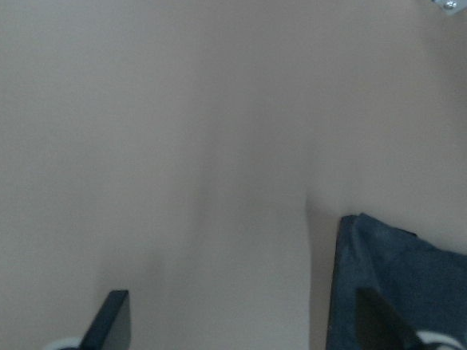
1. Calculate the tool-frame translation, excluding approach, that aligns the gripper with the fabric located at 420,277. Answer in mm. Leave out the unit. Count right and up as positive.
131, -35
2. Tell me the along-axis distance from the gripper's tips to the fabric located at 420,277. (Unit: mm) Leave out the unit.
92
